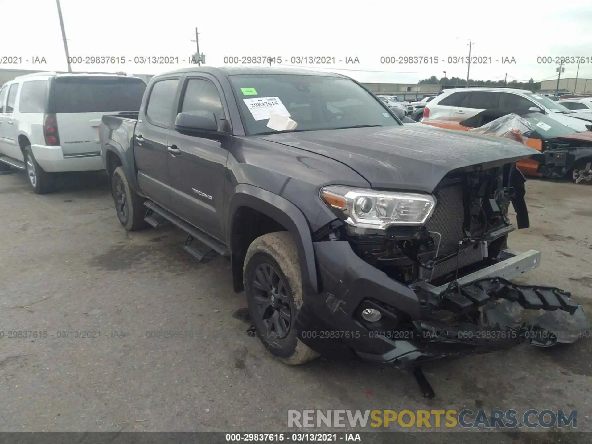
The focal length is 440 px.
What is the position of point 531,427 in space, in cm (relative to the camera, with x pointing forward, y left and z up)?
(239, -127, -111)

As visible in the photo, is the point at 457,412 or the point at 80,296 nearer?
the point at 457,412

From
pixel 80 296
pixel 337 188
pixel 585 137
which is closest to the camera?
pixel 337 188

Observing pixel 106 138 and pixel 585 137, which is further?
pixel 585 137

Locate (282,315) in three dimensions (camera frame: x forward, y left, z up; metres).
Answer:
(2.88, 0.09, -0.61)

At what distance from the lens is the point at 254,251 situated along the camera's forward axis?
2934mm

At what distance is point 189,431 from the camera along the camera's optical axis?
2.41m

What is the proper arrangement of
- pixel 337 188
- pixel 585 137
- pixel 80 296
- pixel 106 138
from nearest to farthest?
pixel 337 188
pixel 80 296
pixel 106 138
pixel 585 137

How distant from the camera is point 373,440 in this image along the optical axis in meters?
2.34

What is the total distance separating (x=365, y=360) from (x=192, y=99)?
2.74 meters

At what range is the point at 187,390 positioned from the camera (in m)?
2.73

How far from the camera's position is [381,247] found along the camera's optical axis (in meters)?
2.29

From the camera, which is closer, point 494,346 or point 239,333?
point 494,346

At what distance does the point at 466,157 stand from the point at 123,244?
4.24 metres

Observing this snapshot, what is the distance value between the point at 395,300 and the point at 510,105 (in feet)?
32.4

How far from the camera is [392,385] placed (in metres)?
2.75

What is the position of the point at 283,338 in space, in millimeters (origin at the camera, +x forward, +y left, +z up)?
(2861, 79, -753)

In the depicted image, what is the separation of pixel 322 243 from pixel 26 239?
4775 mm

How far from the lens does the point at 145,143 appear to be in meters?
4.62

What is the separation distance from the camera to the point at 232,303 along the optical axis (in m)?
3.84

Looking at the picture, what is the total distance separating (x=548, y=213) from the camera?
6344 mm

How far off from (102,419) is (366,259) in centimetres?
174

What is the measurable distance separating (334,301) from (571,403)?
5.01 feet
